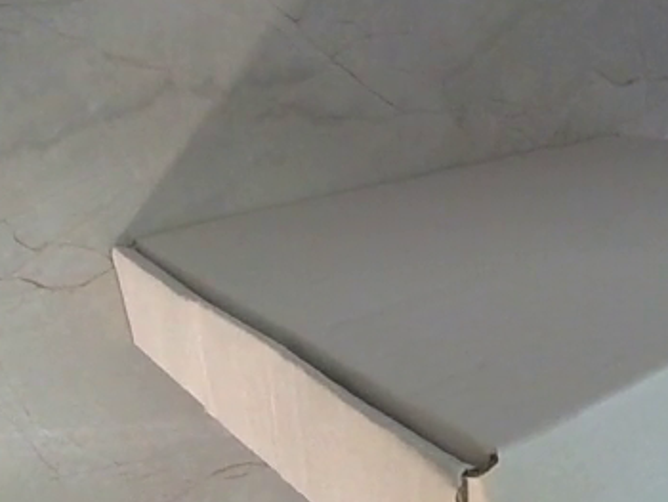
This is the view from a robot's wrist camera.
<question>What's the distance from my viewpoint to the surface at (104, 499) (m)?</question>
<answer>about 0.205 meters</answer>
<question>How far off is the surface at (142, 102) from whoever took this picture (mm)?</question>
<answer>about 188 millimeters</answer>
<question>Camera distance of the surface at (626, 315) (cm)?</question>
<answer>about 12.6 centimeters</answer>
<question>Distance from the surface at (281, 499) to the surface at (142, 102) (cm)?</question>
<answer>about 13.0 centimeters</answer>
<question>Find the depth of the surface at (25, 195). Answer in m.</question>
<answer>about 0.178 meters</answer>
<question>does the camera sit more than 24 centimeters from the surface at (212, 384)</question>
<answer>nope</answer>
